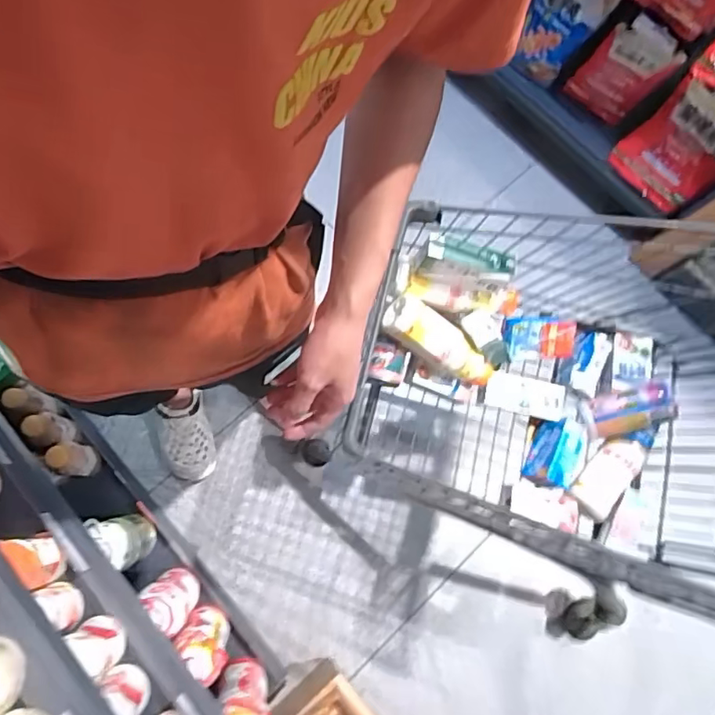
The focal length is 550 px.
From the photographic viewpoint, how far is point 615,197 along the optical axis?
1.62 meters

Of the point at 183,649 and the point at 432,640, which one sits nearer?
the point at 183,649

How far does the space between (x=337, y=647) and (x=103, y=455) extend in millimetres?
679

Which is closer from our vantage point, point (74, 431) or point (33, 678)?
point (33, 678)

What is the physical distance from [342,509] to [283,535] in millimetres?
153

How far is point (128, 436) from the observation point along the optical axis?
1264 mm

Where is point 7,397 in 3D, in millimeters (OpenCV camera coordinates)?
(-657, 75, 944)

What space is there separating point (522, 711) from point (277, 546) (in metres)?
0.65

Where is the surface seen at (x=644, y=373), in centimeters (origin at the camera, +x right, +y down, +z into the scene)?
(47.6, 2.5, 101.2)

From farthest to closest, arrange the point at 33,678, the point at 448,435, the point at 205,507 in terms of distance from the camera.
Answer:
the point at 205,507 > the point at 448,435 > the point at 33,678

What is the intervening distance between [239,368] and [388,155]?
267 mm

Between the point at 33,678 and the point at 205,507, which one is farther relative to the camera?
the point at 205,507

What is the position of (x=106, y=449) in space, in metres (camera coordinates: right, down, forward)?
(-0.556, 0.203, 1.144)

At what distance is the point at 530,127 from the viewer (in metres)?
1.70

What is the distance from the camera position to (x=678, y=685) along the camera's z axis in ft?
4.58

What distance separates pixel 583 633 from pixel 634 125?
1.25 metres

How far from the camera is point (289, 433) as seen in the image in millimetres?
554

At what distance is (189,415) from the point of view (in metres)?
1.21

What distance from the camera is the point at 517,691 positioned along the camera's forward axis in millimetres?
1325

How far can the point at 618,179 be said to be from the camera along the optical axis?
160.1 centimetres

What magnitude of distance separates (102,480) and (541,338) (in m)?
0.90

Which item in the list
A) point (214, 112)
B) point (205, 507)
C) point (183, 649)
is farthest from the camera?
point (205, 507)

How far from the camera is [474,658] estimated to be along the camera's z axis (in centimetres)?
131.0
